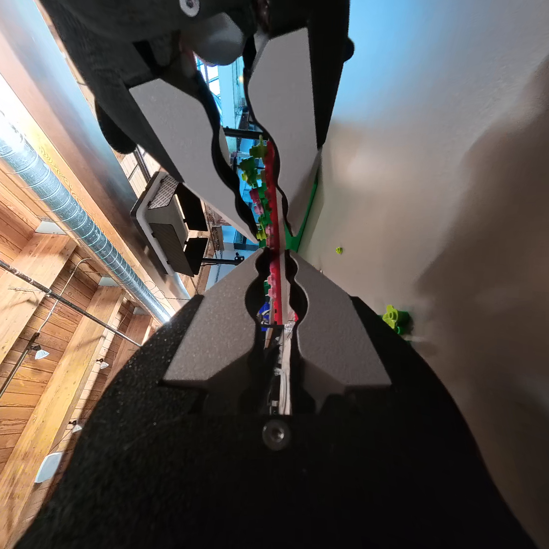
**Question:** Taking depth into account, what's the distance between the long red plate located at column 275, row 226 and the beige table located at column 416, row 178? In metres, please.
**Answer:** 0.087

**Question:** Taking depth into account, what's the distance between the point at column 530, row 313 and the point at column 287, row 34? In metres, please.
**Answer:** 0.119

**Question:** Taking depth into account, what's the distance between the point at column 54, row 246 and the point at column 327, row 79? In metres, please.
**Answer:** 3.434

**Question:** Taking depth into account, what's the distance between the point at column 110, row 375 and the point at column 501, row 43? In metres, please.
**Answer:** 5.327

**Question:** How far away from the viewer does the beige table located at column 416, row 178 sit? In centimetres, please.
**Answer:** 13.5

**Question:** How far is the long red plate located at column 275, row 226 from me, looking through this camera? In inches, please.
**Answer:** 5.5

